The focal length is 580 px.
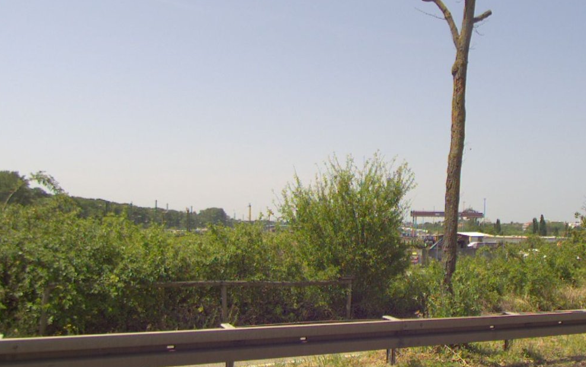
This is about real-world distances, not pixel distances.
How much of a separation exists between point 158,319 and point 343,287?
3.31 metres

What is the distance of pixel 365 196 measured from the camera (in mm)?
10770

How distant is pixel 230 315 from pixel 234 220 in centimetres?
155

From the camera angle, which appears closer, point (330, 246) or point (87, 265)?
point (87, 265)

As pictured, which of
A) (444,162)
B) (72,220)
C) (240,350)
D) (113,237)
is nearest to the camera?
(240,350)

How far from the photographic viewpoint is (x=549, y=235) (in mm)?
16708

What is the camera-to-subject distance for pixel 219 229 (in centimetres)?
962

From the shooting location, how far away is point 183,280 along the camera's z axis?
8.46m

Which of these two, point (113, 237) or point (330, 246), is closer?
point (113, 237)

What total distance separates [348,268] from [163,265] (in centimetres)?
343

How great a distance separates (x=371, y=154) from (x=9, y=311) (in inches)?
257

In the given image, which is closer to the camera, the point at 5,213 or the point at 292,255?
the point at 5,213

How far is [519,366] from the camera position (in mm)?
6828

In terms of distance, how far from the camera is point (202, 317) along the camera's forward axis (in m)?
8.38

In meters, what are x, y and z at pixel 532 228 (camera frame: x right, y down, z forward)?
(7.14, 1.29, 17.04)

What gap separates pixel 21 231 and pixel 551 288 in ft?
39.3

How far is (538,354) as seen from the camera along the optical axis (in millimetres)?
7314

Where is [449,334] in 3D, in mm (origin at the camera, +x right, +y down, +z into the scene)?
(1816, 1667, 6553)

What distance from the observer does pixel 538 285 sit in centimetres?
1384

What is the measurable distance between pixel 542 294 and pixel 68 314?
10722mm

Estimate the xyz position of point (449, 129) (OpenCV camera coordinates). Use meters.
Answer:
(2.04, -0.68, 7.64)

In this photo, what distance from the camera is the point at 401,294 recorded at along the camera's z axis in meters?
11.3

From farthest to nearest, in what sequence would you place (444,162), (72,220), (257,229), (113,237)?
1. (257,229)
2. (113,237)
3. (72,220)
4. (444,162)
